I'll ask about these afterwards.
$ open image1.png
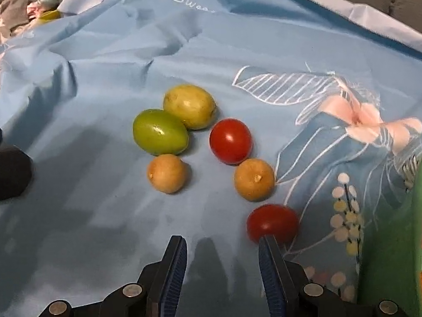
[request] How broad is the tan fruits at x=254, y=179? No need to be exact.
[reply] Looks like 0.03 metres.
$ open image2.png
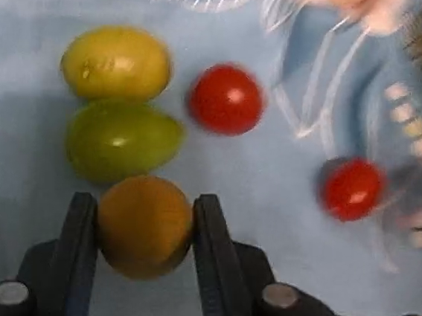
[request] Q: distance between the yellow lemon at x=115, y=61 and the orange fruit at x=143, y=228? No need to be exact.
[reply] Roughly 0.09 metres.
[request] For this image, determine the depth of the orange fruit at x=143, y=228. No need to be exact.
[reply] About 0.11 metres.
